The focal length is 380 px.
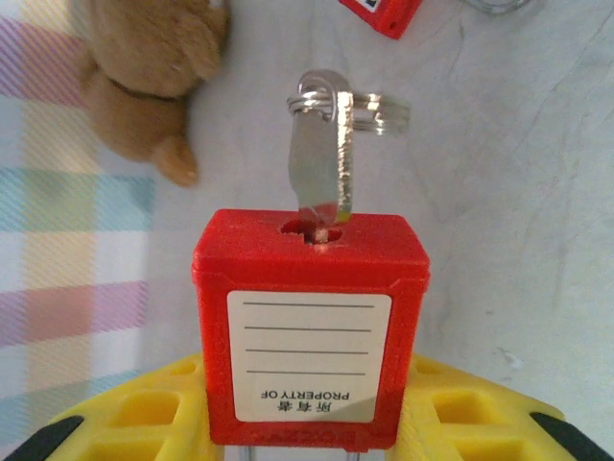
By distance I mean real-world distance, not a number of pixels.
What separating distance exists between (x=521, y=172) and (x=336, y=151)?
0.452ft

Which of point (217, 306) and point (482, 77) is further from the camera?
point (482, 77)

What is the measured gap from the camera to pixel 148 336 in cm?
61.3

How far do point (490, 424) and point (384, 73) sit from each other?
206 mm

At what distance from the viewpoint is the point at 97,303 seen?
1.956ft

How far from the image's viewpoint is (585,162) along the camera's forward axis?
0.146 meters

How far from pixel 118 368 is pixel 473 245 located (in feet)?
2.175

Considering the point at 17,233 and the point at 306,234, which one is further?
the point at 17,233

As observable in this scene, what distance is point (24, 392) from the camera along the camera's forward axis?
57.6 centimetres

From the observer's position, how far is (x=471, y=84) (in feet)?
0.595

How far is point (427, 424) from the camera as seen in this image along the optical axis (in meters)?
0.061

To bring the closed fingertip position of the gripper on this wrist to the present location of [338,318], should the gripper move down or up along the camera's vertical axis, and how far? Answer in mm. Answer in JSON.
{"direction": "up", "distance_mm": 21}

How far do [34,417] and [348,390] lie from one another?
2.419 feet

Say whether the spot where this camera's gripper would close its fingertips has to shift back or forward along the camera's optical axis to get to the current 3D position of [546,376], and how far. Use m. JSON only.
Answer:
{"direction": "forward", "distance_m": 0.065}

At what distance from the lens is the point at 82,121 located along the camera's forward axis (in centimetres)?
50.8

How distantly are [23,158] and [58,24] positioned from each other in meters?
0.174

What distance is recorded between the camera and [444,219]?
7.63 inches

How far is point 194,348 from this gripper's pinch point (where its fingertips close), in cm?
40.5

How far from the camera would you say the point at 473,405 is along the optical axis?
2.78 inches

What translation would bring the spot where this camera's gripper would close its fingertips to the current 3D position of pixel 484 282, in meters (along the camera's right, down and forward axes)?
(0.086, -0.011, 0.085)

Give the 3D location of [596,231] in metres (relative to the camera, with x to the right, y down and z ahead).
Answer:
(0.113, 0.000, 0.143)

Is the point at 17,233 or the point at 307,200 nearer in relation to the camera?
the point at 307,200

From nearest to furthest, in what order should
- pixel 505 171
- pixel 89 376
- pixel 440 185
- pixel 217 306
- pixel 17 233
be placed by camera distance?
pixel 217 306 → pixel 505 171 → pixel 440 185 → pixel 17 233 → pixel 89 376

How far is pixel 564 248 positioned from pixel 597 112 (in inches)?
2.10

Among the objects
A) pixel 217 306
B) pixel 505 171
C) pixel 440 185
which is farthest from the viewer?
pixel 440 185

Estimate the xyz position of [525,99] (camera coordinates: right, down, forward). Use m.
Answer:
(0.097, -0.058, 0.162)

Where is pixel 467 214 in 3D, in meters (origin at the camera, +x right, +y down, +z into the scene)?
(0.081, -0.008, 0.184)
